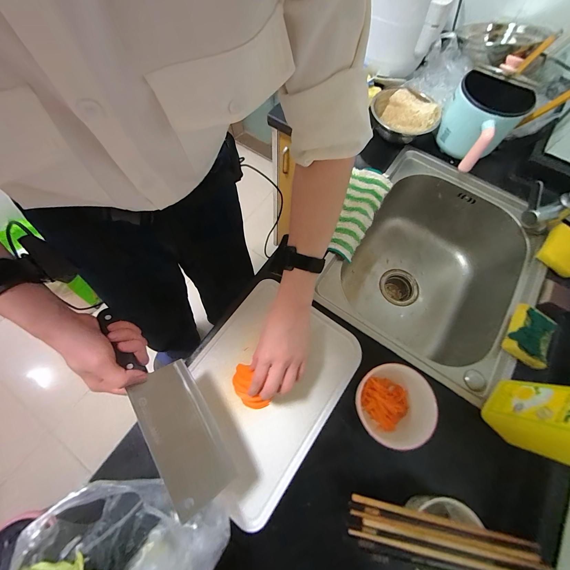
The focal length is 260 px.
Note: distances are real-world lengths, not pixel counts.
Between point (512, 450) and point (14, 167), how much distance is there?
721 millimetres

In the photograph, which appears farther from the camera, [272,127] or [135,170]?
[272,127]

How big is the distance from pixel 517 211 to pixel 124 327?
828 millimetres

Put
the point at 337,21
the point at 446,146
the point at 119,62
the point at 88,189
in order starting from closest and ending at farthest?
the point at 119,62 → the point at 337,21 → the point at 88,189 → the point at 446,146

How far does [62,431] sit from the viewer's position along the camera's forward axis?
1089mm

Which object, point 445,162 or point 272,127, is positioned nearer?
point 445,162

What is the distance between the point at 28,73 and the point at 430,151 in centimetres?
77.5

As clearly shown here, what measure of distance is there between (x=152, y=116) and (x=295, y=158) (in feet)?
0.584

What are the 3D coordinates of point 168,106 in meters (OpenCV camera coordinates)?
(-0.099, -0.151, 0.216)

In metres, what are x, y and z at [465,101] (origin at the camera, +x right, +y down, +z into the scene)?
(0.393, -0.400, 0.558)

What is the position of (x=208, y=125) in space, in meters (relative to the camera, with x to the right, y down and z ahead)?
(-0.073, -0.153, 0.245)

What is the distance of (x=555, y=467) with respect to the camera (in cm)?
36.8

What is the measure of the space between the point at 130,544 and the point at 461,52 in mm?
1185

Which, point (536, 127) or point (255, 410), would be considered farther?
point (536, 127)

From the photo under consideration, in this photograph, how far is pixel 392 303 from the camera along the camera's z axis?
2.374 ft

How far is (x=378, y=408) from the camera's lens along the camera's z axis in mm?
418

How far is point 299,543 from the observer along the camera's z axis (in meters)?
0.368

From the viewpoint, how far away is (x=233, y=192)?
21.56 inches

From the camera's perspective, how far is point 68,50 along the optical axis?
162 mm

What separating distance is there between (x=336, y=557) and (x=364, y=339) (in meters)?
0.311

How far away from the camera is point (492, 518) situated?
40.2cm

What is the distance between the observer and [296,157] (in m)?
0.336

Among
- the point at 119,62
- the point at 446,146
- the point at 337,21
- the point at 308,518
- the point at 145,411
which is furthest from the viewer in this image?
the point at 446,146
